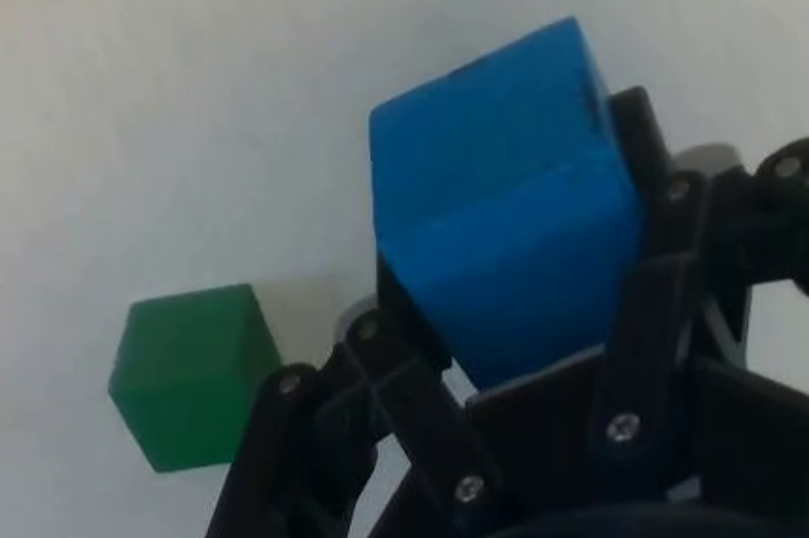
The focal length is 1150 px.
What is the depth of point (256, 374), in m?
0.437
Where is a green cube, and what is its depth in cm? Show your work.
Pixel: (199, 350)
Edges: (180, 294), (210, 463)
Apparent span = sqrt((210 - 180)^2 + (463 - 294)^2) = 172 px
Actual span ≈ 6.7 cm
Distance from the camera = focal length * actual span / apparent span = 1150 * 6.7 / 172 = 44.8 cm
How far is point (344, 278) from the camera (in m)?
0.447
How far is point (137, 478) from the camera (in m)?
0.532
